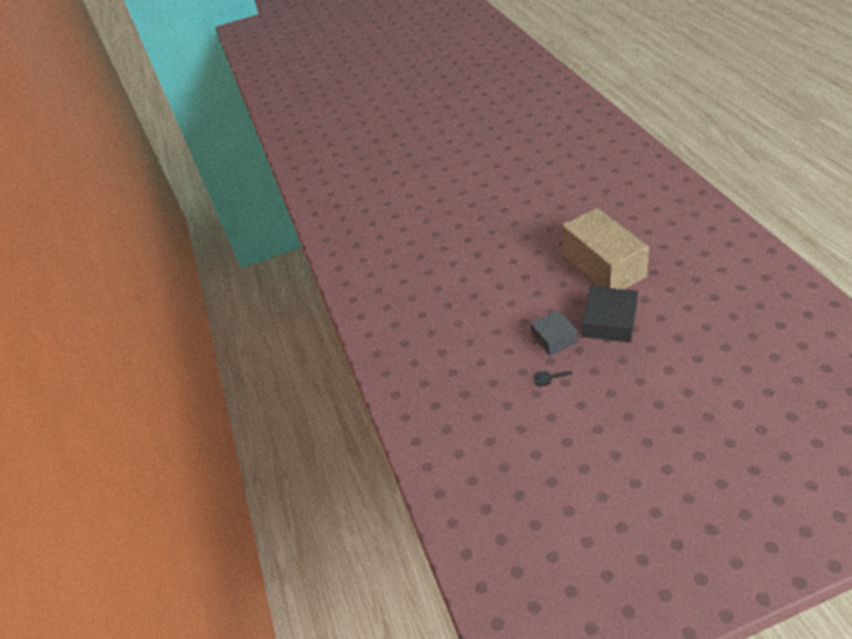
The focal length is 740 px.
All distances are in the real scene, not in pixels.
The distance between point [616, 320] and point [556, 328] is 67 millimeters.
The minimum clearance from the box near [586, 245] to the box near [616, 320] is 11 millimeters.
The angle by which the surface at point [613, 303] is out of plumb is 90 deg.
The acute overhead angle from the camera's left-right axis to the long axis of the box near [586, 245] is 62 deg.
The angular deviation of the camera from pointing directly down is 46 deg.
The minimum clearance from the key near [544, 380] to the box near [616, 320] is 54 millimeters.
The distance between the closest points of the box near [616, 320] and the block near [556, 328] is 9 millimeters.
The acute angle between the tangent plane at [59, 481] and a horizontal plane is 90 deg.
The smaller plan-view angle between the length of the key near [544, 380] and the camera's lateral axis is 8 deg.
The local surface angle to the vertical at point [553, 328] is 90 deg.
